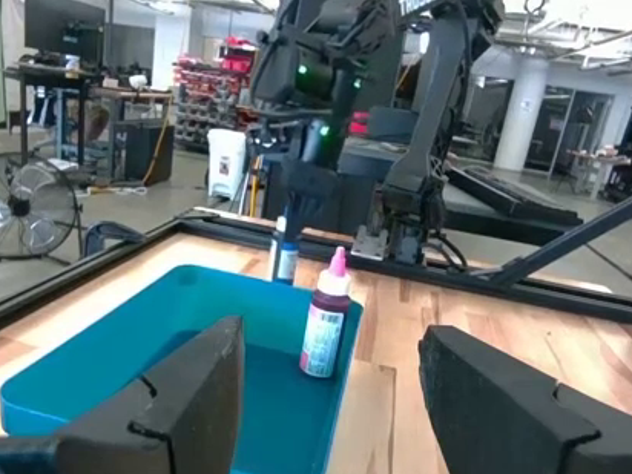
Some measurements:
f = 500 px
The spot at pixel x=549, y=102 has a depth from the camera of 389 centimeters.
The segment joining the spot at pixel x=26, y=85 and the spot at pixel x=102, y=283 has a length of 274 centimeters.
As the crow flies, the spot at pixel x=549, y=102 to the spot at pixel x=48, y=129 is 366 centimeters.
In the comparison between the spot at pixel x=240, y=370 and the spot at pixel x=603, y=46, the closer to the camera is the spot at pixel x=240, y=370.
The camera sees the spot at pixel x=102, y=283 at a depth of 53 centimeters.
